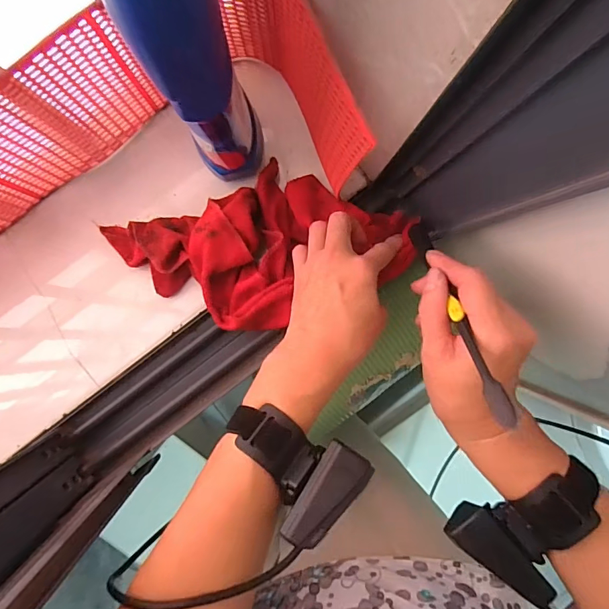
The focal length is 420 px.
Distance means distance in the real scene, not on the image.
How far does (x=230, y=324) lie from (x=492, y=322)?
8.81 inches

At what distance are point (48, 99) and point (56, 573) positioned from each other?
33.6 cm

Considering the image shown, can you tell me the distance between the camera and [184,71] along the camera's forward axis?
25.5cm

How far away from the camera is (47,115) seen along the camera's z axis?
34.8 centimetres

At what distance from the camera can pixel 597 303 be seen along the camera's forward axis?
0.268 m

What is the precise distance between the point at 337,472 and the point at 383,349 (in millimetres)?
228

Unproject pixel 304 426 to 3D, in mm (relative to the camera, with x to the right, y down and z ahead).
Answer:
(0, 84, 292)

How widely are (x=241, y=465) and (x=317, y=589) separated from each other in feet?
0.433

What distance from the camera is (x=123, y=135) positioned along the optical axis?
1.392 feet

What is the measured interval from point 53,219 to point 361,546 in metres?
0.467

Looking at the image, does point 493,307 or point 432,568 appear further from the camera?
point 432,568

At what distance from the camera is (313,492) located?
27.6cm

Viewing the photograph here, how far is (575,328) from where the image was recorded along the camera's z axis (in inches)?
12.21

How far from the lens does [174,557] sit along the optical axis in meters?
0.256

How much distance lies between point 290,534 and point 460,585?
16.6 cm

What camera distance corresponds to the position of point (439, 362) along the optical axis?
291 millimetres

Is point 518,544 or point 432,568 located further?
point 432,568

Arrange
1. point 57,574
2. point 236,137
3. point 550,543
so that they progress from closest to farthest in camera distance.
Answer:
point 57,574
point 550,543
point 236,137

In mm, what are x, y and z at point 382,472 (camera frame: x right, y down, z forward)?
(101, 218, 549)

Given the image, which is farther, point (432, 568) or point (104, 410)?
point (104, 410)

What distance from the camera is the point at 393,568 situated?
0.341 meters

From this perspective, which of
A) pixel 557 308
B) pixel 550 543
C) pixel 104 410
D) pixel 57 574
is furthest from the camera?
pixel 104 410

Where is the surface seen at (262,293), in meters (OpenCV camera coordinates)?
(-0.038, -0.010, 0.382)
